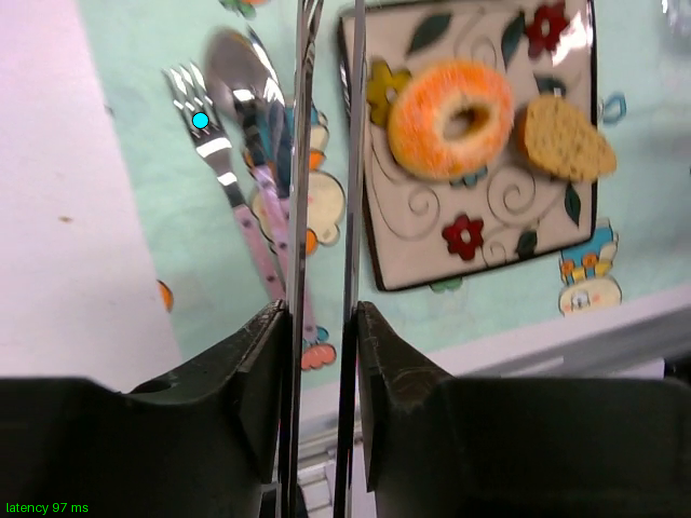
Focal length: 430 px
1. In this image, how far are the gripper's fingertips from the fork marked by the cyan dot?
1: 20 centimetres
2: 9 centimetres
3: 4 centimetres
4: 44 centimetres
1: 20 centimetres
